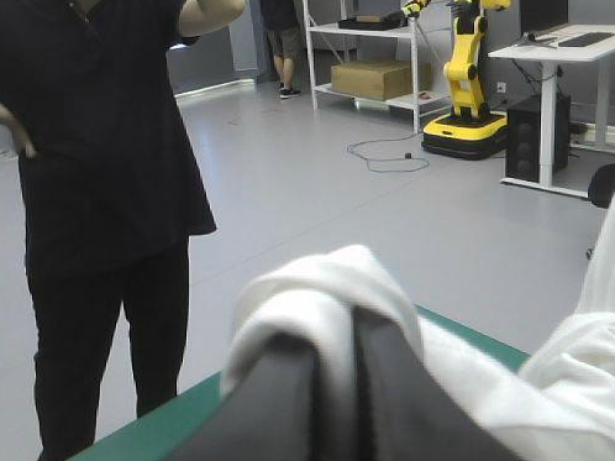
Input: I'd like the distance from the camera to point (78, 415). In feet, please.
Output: 4.9 feet.
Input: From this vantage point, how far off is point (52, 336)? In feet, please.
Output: 4.5 feet.
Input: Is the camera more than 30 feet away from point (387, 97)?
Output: No.
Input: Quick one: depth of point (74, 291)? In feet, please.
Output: 4.2 feet.
